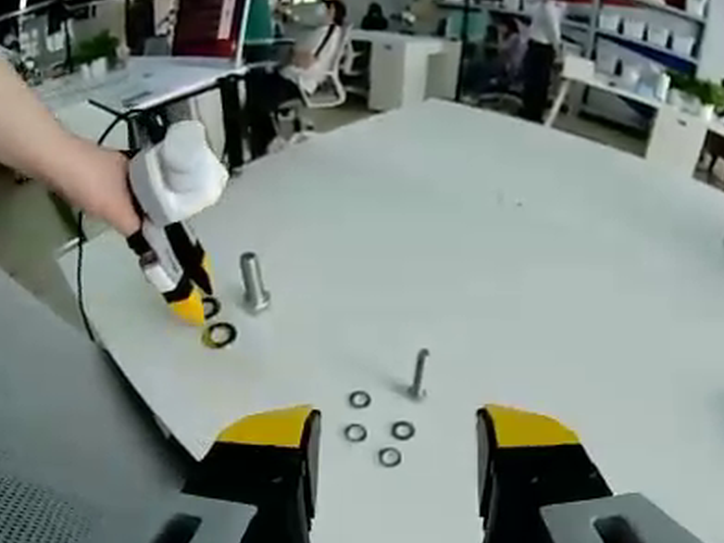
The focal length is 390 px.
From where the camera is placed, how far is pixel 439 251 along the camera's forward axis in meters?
0.498

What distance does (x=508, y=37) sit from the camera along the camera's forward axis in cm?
412.1

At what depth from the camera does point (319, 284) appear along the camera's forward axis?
17.40 inches

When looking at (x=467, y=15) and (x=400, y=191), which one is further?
(x=467, y=15)

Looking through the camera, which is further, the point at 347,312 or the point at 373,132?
the point at 373,132

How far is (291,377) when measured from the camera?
13.37 inches

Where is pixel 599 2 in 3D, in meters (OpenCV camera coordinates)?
(3.413, -3.827, 3.912)

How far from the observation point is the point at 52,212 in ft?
6.696

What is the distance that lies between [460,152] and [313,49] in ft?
7.842

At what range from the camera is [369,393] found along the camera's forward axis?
0.327 m

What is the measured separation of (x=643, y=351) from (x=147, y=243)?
51.1 centimetres

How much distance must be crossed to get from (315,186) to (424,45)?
3.996m

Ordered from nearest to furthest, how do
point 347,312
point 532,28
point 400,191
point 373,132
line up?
point 347,312 → point 400,191 → point 373,132 → point 532,28

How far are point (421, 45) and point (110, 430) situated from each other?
4407mm

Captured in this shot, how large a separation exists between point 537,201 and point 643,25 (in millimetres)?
6014

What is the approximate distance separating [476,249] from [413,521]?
35.7 cm

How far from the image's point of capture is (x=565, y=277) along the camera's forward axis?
458 millimetres

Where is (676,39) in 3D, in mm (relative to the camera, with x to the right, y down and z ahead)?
(4615, -3306, 3595)

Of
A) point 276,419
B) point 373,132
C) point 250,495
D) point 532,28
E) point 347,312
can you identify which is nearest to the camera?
point 250,495

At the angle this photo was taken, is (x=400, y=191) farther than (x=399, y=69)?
No

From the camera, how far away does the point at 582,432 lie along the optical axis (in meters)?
0.285

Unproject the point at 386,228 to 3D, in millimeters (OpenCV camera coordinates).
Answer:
(33, -59, 540)

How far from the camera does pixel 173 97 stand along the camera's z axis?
56.7 centimetres
